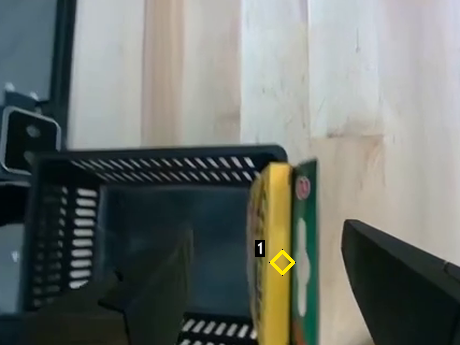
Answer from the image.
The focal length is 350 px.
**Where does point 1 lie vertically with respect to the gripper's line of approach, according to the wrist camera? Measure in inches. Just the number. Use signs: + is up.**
-0.5

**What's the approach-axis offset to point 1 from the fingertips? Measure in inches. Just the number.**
0.4

